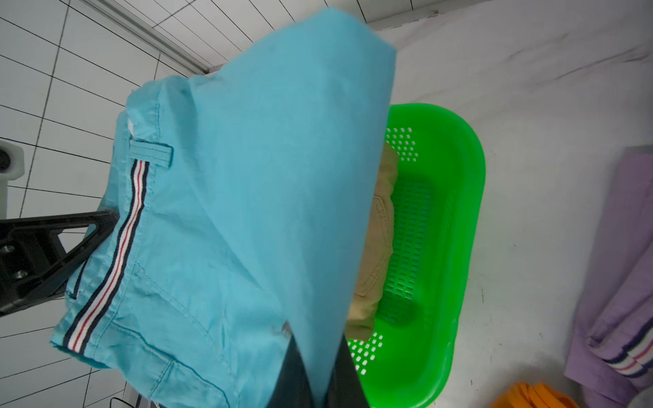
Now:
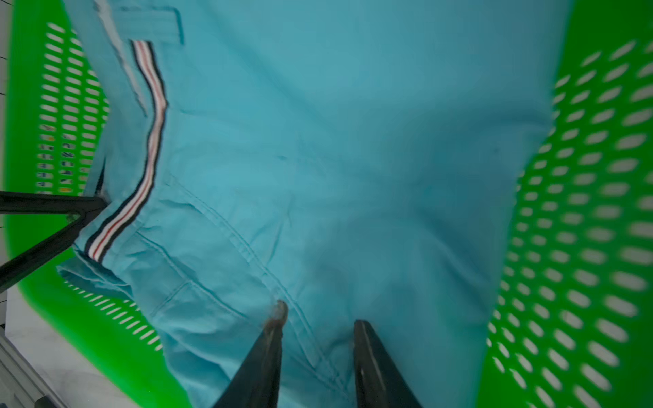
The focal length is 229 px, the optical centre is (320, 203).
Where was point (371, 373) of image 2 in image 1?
on the gripper
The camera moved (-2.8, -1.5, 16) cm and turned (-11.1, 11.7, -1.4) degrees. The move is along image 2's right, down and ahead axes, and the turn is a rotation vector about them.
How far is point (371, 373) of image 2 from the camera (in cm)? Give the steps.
Same point in image 1: it moves with the camera, so can't triangulate
Depth ≈ 7.2 cm
